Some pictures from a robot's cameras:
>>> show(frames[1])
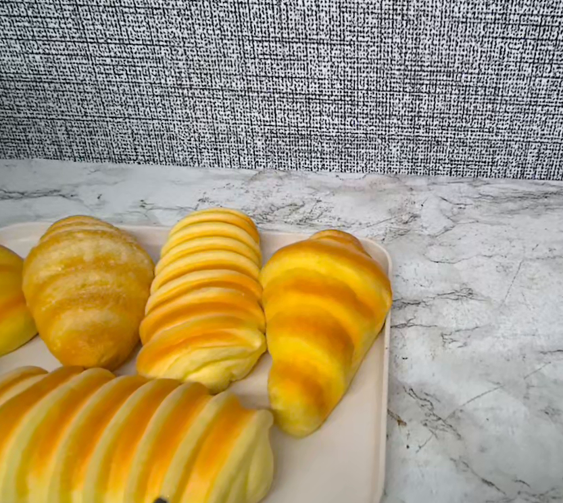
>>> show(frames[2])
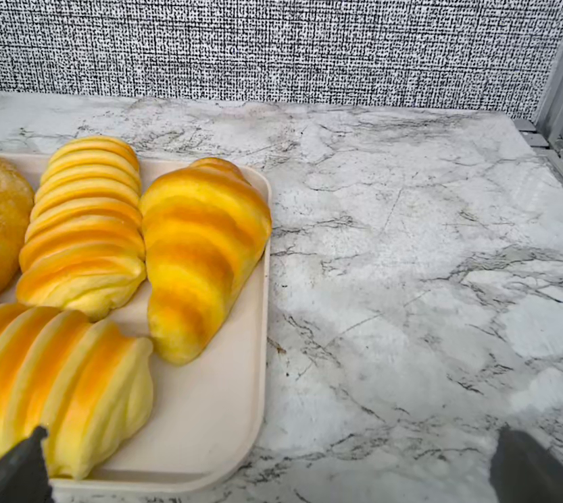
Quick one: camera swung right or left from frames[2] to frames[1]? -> left
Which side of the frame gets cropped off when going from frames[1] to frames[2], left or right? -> left
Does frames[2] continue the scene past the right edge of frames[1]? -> yes
